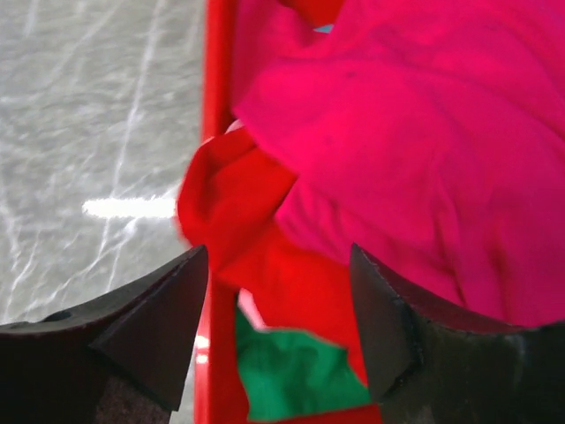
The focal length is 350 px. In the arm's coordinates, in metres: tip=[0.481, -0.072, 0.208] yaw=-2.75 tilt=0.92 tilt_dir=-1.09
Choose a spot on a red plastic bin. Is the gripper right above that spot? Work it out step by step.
Red plastic bin: pixel (221, 401)
Where the gripper would land: (298, 242)
Offset right in the picture ≈ -0.071 m
Offset up in the picture ≈ -0.135 m
Picture right, in the arm's axes = (cos(yaw), sin(yaw)) = (cos(-2.75), sin(-2.75)) = (-0.924, -0.382)
Picture up, in the arm's axes = (-sin(yaw), cos(yaw)) = (0.382, -0.924)
Move = offset right × picture right + offset up × picture up = -0.071 × (-0.924, -0.382) + (-0.135) × (0.382, -0.924) = (0.014, 0.152) m
Goal = tip + move = (0.481, -0.072) + (0.014, 0.152) = (0.495, 0.080) m
Distance to move = √(0.014² + 0.152²) = 0.153 m
Lined up (within 0.02 m)? 0.153 ≥ 0.02, so no
